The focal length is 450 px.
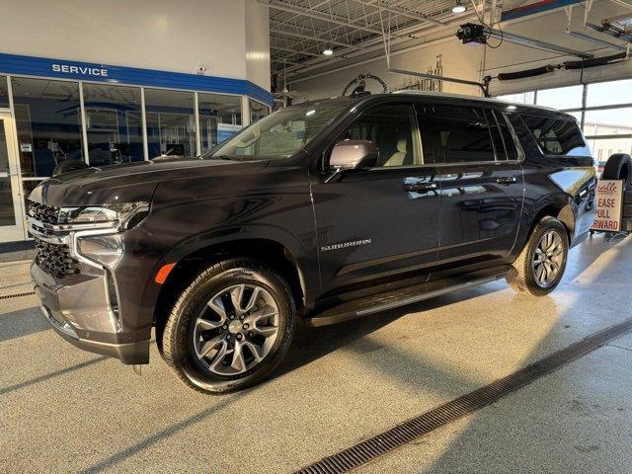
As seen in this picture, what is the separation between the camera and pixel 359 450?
7.30 feet

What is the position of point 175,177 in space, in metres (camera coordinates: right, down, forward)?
(-0.78, -0.33, 2.50)

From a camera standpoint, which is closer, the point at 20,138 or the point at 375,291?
the point at 375,291

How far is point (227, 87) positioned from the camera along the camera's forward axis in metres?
10.6

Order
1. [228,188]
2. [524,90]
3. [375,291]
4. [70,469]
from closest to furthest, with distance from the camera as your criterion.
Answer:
[70,469]
[228,188]
[375,291]
[524,90]

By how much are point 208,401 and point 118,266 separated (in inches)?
39.0

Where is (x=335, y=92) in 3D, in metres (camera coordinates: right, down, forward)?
(1.00, -7.54, 23.45)

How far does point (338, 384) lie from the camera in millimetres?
2889

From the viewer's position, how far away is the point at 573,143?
4.85m

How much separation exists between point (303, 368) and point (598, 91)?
49.7 feet

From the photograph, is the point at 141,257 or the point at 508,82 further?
the point at 508,82

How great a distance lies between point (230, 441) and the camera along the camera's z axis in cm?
231

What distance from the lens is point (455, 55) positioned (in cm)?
1739

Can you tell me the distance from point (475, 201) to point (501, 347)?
1.17 m

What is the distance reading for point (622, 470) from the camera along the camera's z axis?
2072 mm

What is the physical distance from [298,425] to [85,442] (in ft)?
3.59

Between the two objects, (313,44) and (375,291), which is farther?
(313,44)

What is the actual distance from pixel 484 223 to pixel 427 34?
16.4 m

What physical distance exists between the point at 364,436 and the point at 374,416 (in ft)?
0.68

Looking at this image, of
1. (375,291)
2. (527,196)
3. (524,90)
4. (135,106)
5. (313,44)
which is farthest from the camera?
(313,44)

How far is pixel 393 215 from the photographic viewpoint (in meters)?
3.23

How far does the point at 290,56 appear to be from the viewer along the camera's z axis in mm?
22875

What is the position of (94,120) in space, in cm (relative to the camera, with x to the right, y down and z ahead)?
(-487, -255, 989)
